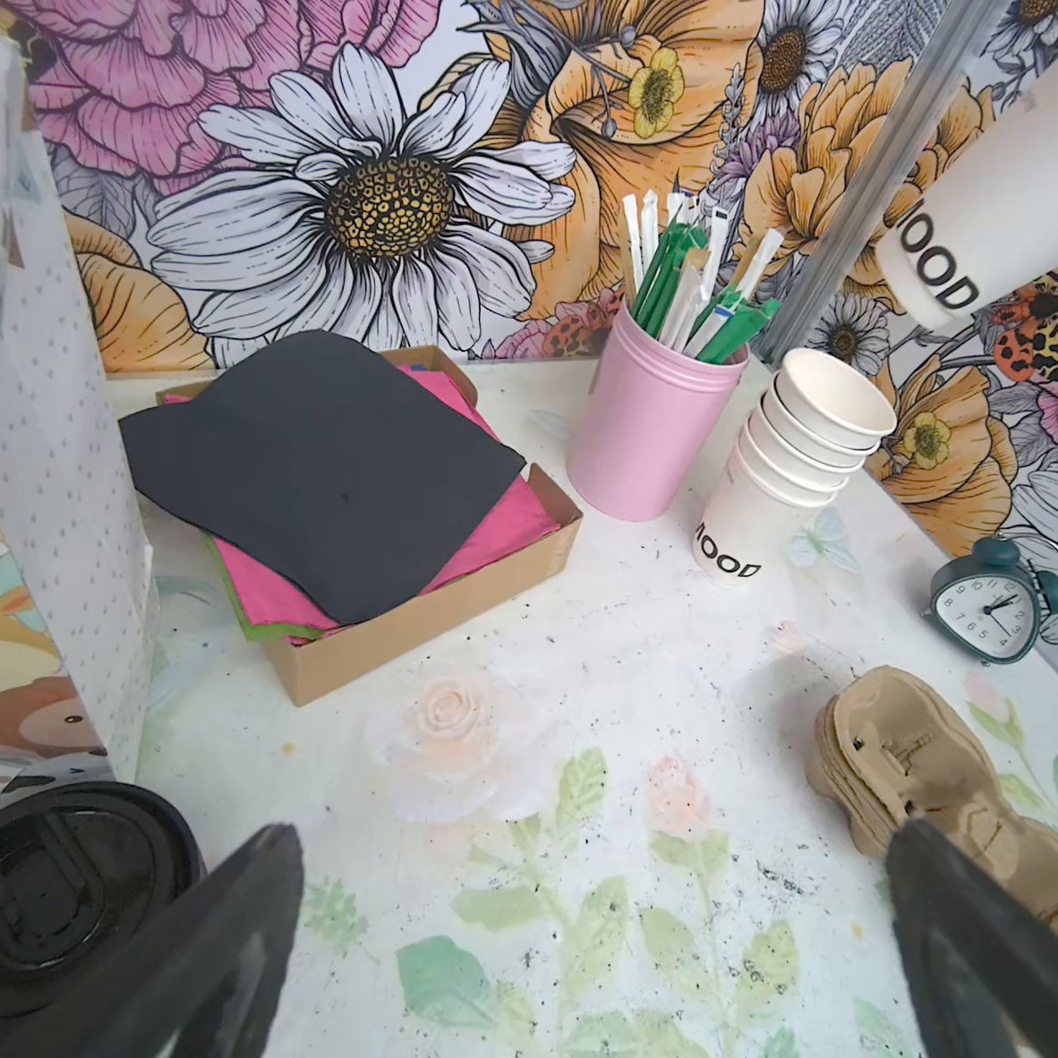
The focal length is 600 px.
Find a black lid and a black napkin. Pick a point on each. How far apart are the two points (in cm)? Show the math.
Black lid: pixel (29, 911), depth ≈ 20.6 cm
Black napkin: pixel (319, 474), depth ≈ 37.4 cm
Difference across the image ≈ 15.4 cm
Depth difference = 37.4 - 20.6 = 16.8 cm
Distance = sqrt(difference across the image^2 + depth difference^2) = sqrt(15.4^2 + 16.8^2) = 22.8 cm
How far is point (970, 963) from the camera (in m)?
0.077
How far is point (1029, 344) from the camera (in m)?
0.661
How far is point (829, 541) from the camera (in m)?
0.600
